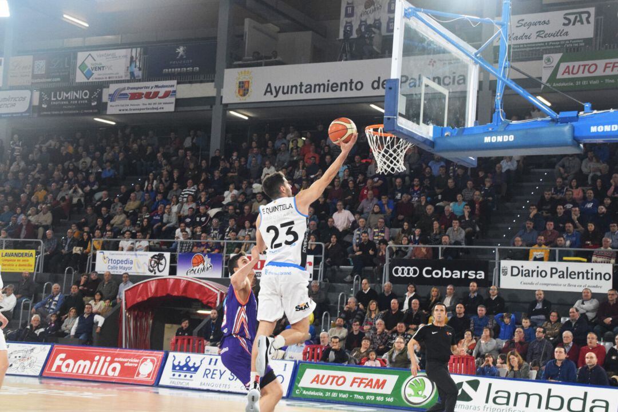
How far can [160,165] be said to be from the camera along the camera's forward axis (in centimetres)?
2761

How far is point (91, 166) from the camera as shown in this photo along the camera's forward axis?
29094mm

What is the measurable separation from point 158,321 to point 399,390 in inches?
366

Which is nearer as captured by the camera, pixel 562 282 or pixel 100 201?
pixel 562 282

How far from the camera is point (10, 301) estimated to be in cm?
2091

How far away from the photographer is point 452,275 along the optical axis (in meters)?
17.2

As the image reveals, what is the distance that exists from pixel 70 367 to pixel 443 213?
9635mm

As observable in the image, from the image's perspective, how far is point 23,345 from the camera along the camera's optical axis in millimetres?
17422

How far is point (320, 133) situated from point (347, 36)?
381cm

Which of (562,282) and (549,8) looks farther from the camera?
(549,8)

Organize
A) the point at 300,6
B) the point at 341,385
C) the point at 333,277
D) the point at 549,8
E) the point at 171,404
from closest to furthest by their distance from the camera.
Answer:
1. the point at 171,404
2. the point at 341,385
3. the point at 333,277
4. the point at 549,8
5. the point at 300,6

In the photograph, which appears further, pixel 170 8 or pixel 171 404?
pixel 170 8

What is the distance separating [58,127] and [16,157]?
12.2 feet

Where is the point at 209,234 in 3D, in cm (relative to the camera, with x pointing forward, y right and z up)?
(2186, -284, -81)

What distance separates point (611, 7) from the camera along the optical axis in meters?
22.5

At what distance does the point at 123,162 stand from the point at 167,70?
151 inches

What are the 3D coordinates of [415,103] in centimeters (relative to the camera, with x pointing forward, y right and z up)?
(1071, 148, 143)

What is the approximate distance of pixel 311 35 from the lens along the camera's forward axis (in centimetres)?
2855

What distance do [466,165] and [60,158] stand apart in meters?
22.0

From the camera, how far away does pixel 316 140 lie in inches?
1080

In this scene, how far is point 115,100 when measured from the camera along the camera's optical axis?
2834 cm

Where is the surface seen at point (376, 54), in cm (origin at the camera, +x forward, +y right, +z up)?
(2488, 218, 492)

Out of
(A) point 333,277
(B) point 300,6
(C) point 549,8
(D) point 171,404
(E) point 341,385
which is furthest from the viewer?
(B) point 300,6
